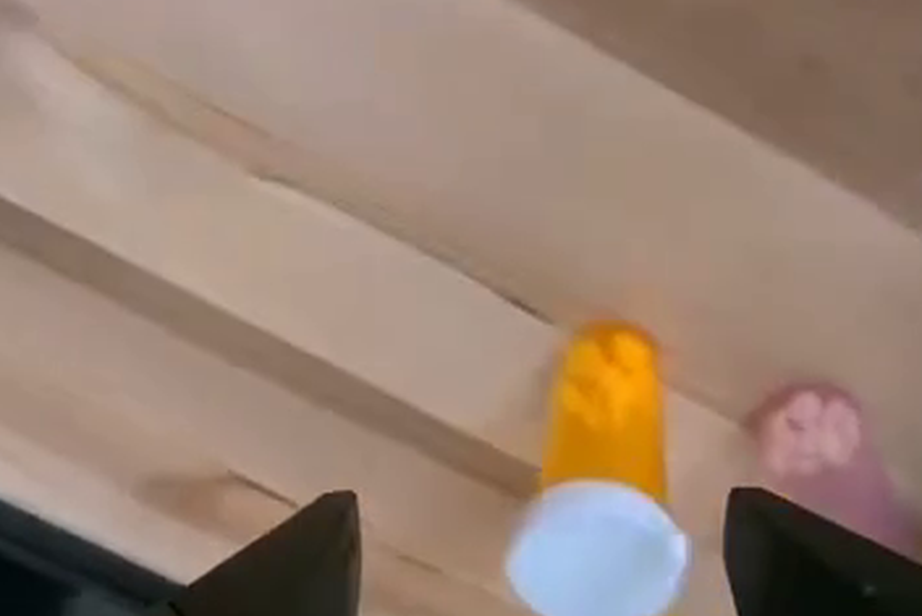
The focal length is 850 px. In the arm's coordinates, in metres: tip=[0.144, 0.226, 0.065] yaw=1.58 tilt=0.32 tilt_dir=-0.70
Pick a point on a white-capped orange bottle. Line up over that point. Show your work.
White-capped orange bottle: pixel (601, 551)
Where the gripper would land: (609, 268)
Gap right in the picture: about 0.006 m
Gap up in the picture: about -0.020 m
Picture right, in the arm's axes = (cos(yaw), sin(yaw)) = (cos(1.58), sin(1.58)) = (-0.009, 1.000)
Picture up, in the arm's axes = (-sin(yaw), cos(yaw)) = (-1.000, -0.009)
Move = gap right * picture right + gap up * picture up = 0.006 * (-0.009, 1.000) + (-0.020) * (-1.000, -0.009) = (0.020, 0.006) m
New position = tip + move = (0.144, 0.226) + (0.020, 0.006) = (0.164, 0.232) m
Length of the move = sqrt(0.020^2 + 0.006^2) = 0.021 m
Lined up before the move (within 0.02 m)? 0.021 >= 0.02, so no
